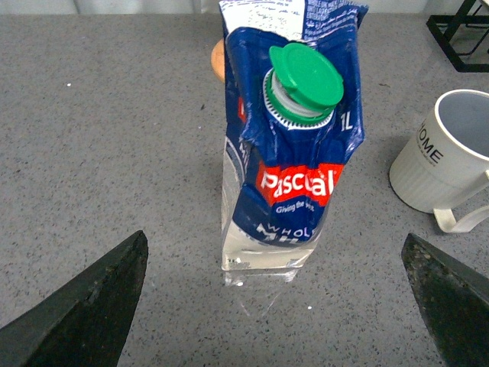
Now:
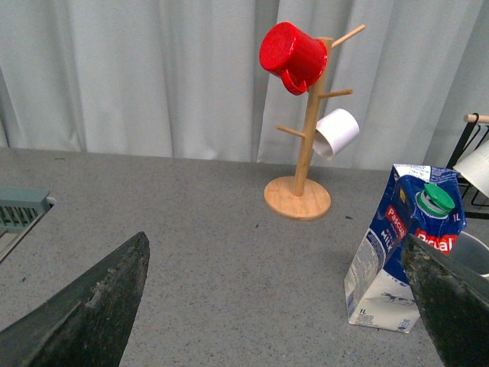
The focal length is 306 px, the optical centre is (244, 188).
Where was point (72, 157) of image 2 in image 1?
out of view
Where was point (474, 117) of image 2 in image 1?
out of view
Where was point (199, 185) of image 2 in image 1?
[119, 54]
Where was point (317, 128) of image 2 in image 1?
out of view
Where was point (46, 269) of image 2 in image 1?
out of view
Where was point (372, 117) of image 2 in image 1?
out of view
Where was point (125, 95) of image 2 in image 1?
out of view
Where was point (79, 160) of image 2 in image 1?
out of view
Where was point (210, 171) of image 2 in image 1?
[134, 32]
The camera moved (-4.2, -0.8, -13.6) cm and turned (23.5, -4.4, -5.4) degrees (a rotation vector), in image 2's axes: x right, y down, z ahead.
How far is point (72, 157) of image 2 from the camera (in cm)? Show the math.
Match in image 1: out of view, so can't triangulate
Depth by eye ≈ 69.4 cm
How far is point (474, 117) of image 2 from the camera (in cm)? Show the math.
Match in image 1: out of view, so can't triangulate
Depth by eye ≈ 52.1 cm
